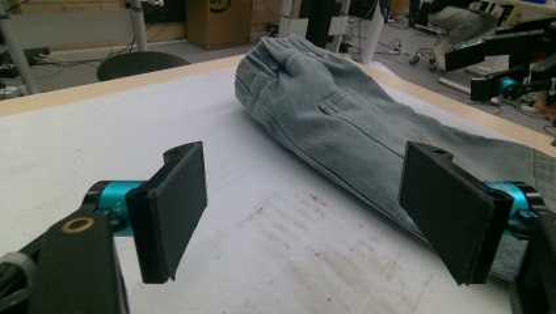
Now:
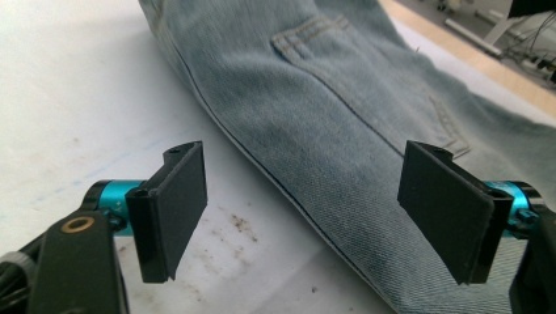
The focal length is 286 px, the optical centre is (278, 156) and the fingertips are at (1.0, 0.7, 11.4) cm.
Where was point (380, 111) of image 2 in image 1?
[381, 134]
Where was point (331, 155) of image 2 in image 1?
[358, 154]
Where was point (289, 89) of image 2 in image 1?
[332, 127]
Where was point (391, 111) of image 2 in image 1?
[387, 134]
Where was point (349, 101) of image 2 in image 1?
[363, 130]
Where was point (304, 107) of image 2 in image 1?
[341, 134]
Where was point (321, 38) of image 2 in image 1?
[343, 101]
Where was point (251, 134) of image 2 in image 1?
[316, 150]
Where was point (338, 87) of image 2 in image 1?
[357, 123]
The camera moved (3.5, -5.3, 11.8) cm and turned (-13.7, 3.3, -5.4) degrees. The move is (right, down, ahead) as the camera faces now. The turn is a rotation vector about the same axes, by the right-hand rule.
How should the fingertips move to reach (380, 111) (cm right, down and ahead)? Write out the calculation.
Match in image 1: (381, 134)
Lens distortion: small
Without the rotation = (381, 134) rotated by (13.7, -3.3, 5.4) degrees = (372, 73)
Parallax in y = 73 - 111 = -38 px
Pixels from centre = 73 - 156 = -83 px
Depth = (focal length * move down - pixels from centre * move ahead) / parallax = (286 * (-5.3) - (-83) * 11.8) / (-38) = (-1515.8 - (-979.4)) / (-38) = -536.4 / (-38) = 14.1 cm
Right of the camera = (x - centre x) * depth / focal length = (380 - 278) * 14.1 / 286 = 5.0 cm
Down from the camera = (y - centre y) * depth / focal length = (111 - 156) * 14.1 / 286 = -2.2 cm
Offset = (right, down, depth) - fingertips = (5.0, -2.2, 14.1) - (1.0, 0.7, 11.4) = (4.0, -2.9, 2.7) cm
Between the fingers? no
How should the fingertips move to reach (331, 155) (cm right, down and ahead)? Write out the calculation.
Match in image 1: (358, 154)
Lens distortion: small
Without the rotation = (358, 154) rotated by (13.7, -3.3, 5.4) degrees = (345, 92)
Parallax in y = 92 - 155 = -63 px
Pixels from centre = 92 - 156 = -64 px
Depth = (focal length * move down - pixels from centre * move ahead) / parallax = (286 * (-5.3) - (-64) * 11.8) / (-63) = (-1515.8 - (-755.2)) / (-63) = -760.6 / (-63) = 12.1 cm
Right of the camera = (x - centre x) * depth / focal length = (331 - 278) * 12.1 / 286 = 2.2 cm
Down from the camera = (y - centre y) * depth / focal length = (155 - 156) * 12.1 / 286 = 0.0 cm
Offset = (right, down, depth) - fingertips = (2.2, 0.0, 12.1) - (1.0, 0.7, 11.4) = (1.2, -0.7, 0.7) cm
Between the fingers? maybe
